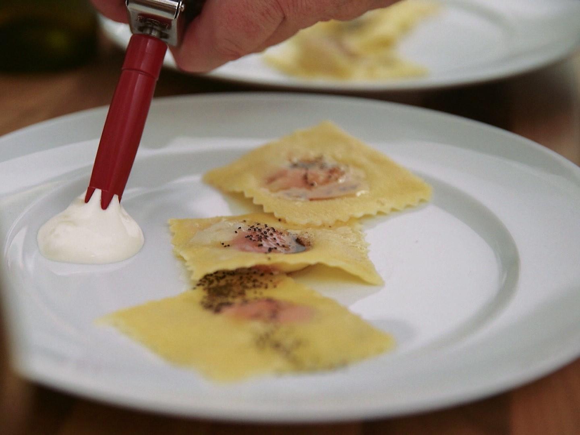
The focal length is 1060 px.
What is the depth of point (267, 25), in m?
0.45
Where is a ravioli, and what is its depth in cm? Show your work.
Pixel: (250, 327)
Edge pixels: (102, 320), (392, 338)
Size in pixels = √((392 − 102)² + (338 − 320)²) = 291 px
True size ≈ 9.8 cm
Depth = focal length × true size ÷ size in pixels = 1060 × 9.8 ÷ 291 = 35.7 cm
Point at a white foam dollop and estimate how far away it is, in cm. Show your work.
Pixel: (91, 233)
Edge pixels: (36, 238), (139, 229)
Size in pixels = √((139 − 36)² + (238 − 229)²) = 103 px
True size ≈ 4.0 cm
Depth = focal length × true size ÷ size in pixels = 1060 × 4.0 ÷ 103 = 41.2 cm
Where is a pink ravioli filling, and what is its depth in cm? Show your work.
Pixel: (314, 180)
Edge pixels: (266, 180), (361, 180)
Size in pixels = 361 − 266 = 95 px
True size ≈ 4.2 cm
Depth = focal length × true size ÷ size in pixels = 1060 × 4.2 ÷ 95 = 46.9 cm
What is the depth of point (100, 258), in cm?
39.9
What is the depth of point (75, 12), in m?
0.59
